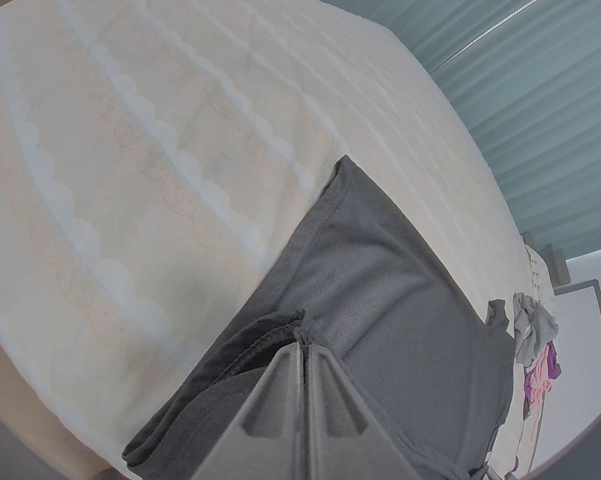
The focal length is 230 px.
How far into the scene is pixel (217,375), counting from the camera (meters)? 0.108
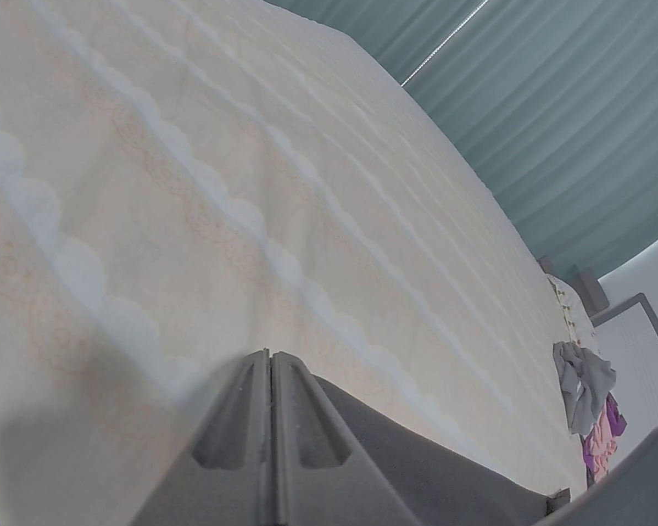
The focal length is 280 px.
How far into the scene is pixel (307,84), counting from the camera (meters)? 0.304
